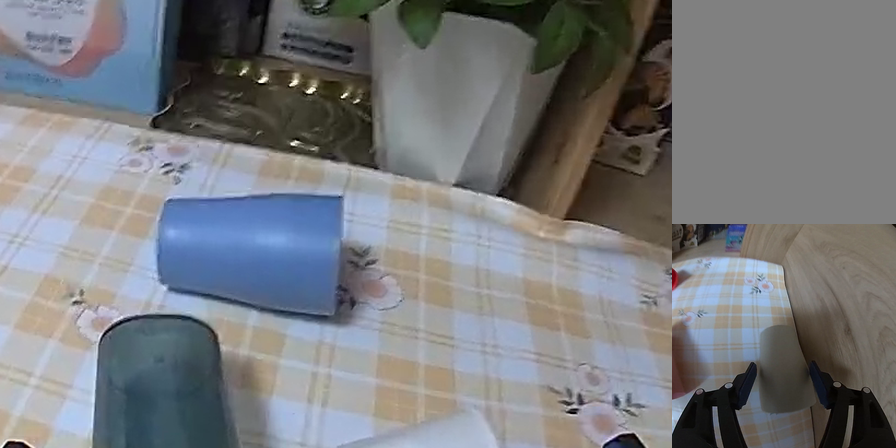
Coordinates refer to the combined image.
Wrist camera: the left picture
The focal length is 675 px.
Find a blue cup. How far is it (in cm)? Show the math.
Position in the image: (251, 251)
Endpoints: (155, 248), (341, 258)
Span in pixels = √((341 − 155)² + (258 − 248)²) = 186 px
Actual span ≈ 10.8 cm
Depth = focal length × actual span ÷ span in pixels = 675 × 10.8 ÷ 186 = 39.2 cm
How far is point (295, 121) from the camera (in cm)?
66.4
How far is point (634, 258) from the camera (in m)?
0.529
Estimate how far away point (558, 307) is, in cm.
47.2
